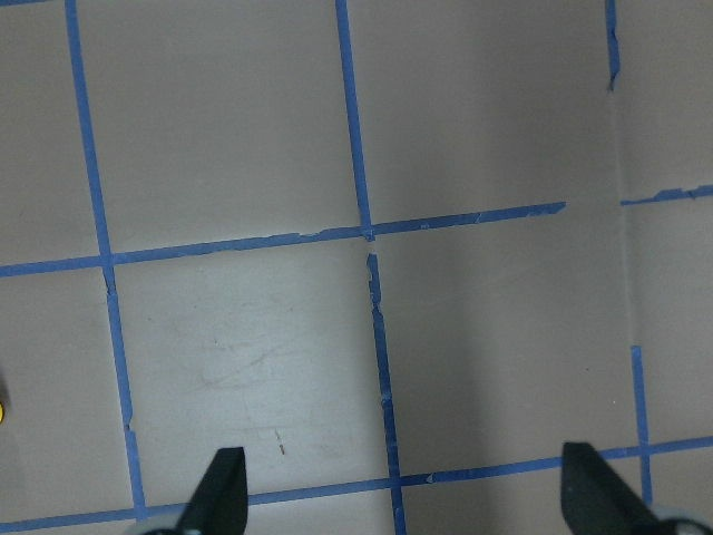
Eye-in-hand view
From the look of it, the point at 654,135 is 0.483 m from the camera.
In this image, the depth of the point at 505,293 is roughly 0.487 m.
The camera sees the point at 557,204 at a depth of 0.484 m.
Of the pair the point at 625,514 and the point at 626,117, the one farther out is the point at 626,117.
The camera's distance to the point at 284,504 comes out to 0.491 m.
The z-distance from the camera to the point at 653,457 is 0.498 m.
The real-world distance between the point at 505,293 and the point at 284,504 is approximately 0.289 m.
